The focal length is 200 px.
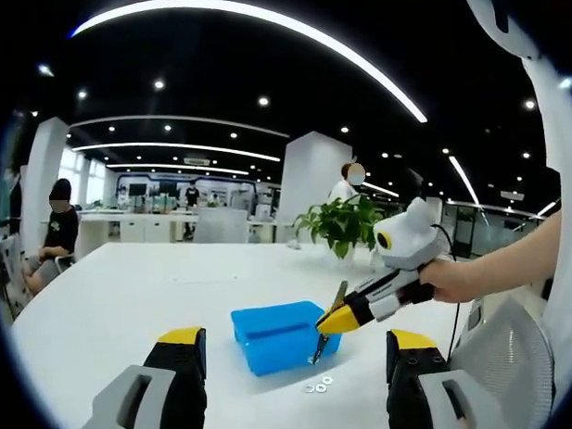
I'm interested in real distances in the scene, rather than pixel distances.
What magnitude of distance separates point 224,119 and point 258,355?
3.959m

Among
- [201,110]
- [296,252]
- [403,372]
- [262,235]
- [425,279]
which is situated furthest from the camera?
[262,235]

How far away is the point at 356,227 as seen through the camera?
0.746m

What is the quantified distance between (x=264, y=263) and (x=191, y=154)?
15.928 feet

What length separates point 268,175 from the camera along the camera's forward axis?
514.2 cm

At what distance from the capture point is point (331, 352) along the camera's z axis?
0.869 feet

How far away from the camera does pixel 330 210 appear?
2.634 ft

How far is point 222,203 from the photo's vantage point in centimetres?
491.5

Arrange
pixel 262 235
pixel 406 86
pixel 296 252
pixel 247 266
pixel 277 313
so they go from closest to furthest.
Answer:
pixel 277 313
pixel 247 266
pixel 296 252
pixel 406 86
pixel 262 235

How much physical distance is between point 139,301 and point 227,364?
292 millimetres

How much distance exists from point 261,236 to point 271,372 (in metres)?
3.793

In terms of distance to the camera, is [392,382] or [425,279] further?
[425,279]

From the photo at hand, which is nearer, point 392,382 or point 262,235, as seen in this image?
point 392,382

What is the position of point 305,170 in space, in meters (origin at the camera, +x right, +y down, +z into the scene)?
(0.340, -0.782, 3.435)

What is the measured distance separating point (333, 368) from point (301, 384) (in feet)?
0.212

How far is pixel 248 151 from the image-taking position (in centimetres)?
481.1

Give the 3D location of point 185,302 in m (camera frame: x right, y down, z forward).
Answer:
(-0.247, 0.204, 0.394)

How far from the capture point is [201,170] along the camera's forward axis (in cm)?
481.5

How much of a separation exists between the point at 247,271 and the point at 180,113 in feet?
11.995

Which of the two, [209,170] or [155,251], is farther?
[209,170]

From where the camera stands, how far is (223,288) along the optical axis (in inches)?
20.07

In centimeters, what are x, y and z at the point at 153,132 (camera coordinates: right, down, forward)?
(-300.2, -195.4, 341.2)

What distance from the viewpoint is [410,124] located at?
2.457 m
